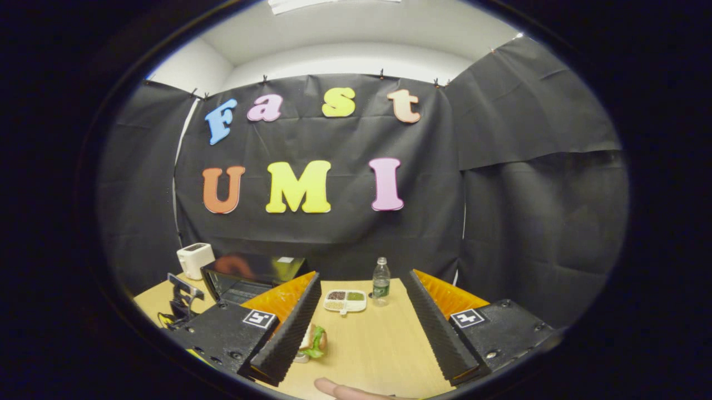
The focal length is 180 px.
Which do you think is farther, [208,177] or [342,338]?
[208,177]

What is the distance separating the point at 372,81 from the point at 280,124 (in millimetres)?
642

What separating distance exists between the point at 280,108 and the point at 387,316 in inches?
49.98

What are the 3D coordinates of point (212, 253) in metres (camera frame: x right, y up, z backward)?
(-0.810, -0.316, -0.713)

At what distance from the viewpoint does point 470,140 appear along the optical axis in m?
0.75

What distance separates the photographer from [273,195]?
0.86 m

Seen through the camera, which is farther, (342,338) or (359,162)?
(359,162)

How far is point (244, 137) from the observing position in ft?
2.75

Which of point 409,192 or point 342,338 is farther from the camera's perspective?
point 409,192

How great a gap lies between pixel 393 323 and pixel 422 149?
2.984 feet

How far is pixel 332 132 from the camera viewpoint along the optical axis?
87.6cm

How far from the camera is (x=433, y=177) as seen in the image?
898 mm

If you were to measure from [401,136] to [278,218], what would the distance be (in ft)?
2.70

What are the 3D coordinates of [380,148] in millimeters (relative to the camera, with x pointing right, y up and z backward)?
(116, 328, -893)

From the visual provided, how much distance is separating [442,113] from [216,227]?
1.54m

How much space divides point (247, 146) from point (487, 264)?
4.774ft

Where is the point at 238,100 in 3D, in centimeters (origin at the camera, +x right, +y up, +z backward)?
(-81.1, 79.6, -80.2)

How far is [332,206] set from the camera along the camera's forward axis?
34.80 inches

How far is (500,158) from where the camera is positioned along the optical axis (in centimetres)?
57.4

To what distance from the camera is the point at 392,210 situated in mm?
895

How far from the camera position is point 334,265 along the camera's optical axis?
0.88 metres
